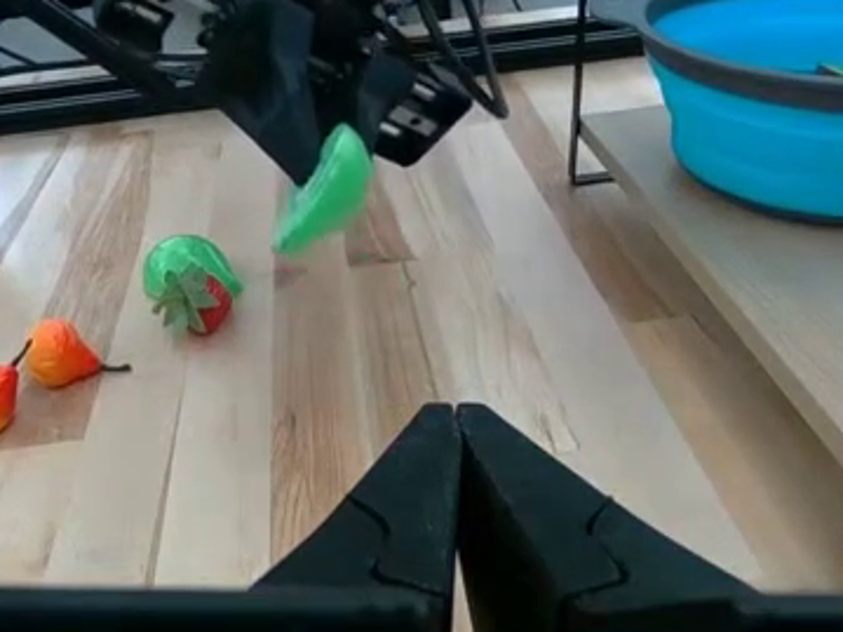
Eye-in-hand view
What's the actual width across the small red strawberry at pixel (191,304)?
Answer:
Roughly 3.7 cm.
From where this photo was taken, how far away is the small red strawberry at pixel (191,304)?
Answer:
Roughly 39.4 cm.
